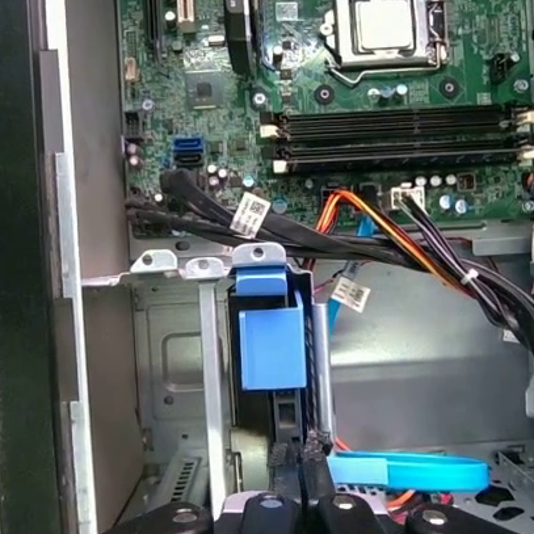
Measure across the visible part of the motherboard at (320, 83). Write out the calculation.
True size ≈ 24.3 cm
Endpoints: (123, 83), (530, 83)
Size in the image = 530 − 123 = 407 px
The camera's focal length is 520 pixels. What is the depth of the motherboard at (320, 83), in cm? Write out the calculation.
Distance = focal length × true size ÷ size in the image = 520 × 24.3 ÷ 407 = 31.0 cm
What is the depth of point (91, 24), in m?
0.256
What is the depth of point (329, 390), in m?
0.184
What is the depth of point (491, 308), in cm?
25.1
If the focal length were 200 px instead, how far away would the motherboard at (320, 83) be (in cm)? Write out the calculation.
Distance = focal length × true size ÷ size in the image = 200 × 24.3 ÷ 407 = 11.9 cm
